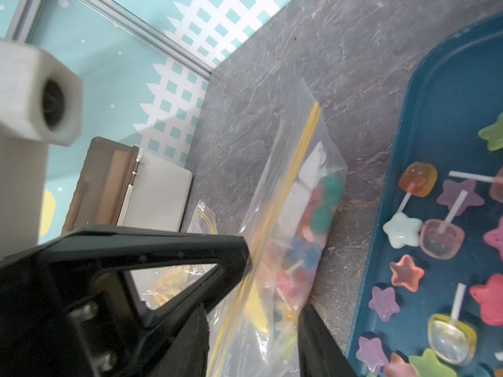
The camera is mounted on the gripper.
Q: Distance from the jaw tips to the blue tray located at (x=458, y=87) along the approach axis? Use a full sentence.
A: Along the tool axis, the blue tray located at (x=458, y=87) sits beyond the tool tip by 12.1 centimetres.
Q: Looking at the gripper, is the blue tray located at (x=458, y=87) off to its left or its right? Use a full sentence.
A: The blue tray located at (x=458, y=87) lies to the gripper's right.
